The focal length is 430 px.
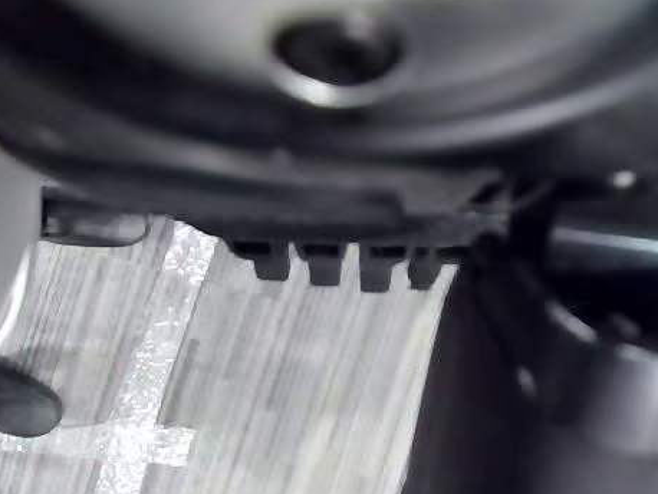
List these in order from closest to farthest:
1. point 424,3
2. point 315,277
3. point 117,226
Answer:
point 424,3 < point 315,277 < point 117,226

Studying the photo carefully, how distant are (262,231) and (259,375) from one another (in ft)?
2.107

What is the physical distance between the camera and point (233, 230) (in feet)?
0.272

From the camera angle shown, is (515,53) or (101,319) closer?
(515,53)

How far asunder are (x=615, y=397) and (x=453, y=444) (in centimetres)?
3.0

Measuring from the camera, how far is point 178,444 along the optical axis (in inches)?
25.64

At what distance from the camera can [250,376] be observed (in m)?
0.676

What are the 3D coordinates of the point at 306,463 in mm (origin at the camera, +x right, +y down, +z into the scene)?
(-41, 390, 740)

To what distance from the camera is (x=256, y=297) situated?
0.660 m

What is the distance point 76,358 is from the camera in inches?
23.22

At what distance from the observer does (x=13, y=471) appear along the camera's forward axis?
578mm

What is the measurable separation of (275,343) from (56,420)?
308 mm

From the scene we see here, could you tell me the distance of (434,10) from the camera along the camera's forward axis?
0.047m

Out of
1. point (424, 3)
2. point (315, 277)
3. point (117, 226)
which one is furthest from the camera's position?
point (117, 226)

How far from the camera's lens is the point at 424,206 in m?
0.064

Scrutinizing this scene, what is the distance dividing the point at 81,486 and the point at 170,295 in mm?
309

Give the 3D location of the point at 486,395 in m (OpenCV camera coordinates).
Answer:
(0.023, 0.022, 0.059)

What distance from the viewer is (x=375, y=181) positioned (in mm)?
57

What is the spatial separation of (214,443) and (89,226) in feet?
1.234

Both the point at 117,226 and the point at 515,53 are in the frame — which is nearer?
the point at 515,53

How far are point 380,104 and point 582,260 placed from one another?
31 mm

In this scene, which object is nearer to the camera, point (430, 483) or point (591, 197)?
point (591, 197)

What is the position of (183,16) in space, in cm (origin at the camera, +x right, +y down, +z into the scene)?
(-1.5, -2.4, 4.8)
